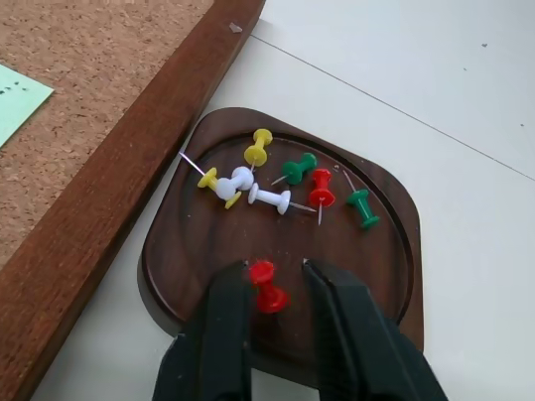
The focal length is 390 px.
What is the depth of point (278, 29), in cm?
19.7
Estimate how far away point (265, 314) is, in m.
0.108
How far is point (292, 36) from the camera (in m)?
0.200
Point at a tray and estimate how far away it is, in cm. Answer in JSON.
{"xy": [380, 267], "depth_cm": 13.4}
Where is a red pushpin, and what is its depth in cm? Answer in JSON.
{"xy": [267, 284], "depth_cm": 10.9}
